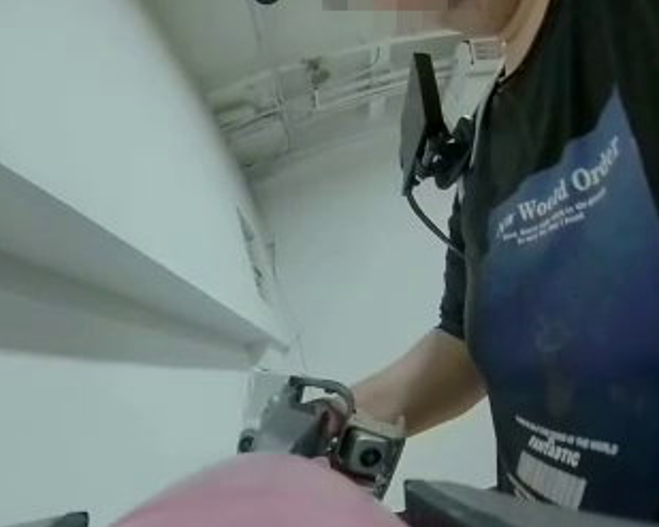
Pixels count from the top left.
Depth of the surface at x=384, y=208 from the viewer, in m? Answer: Close to 2.72 m.
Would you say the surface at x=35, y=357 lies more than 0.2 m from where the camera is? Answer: Yep
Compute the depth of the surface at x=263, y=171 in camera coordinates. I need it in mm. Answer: 2781 mm from the camera.
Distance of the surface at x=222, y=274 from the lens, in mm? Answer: The depth is 1189 mm.
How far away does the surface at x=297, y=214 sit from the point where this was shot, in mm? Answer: I'd estimate 2675 mm.
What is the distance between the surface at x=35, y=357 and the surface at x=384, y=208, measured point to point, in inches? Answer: I'd say 103 in.
